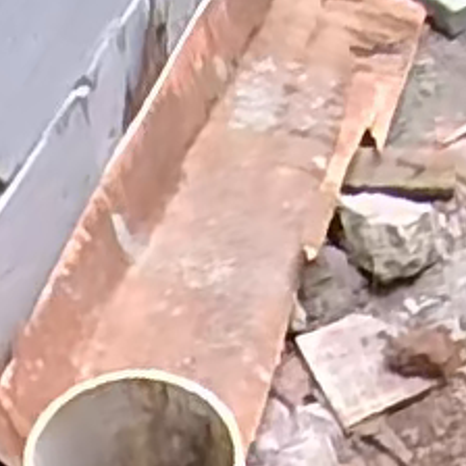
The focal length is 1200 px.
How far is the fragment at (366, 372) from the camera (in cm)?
100.5
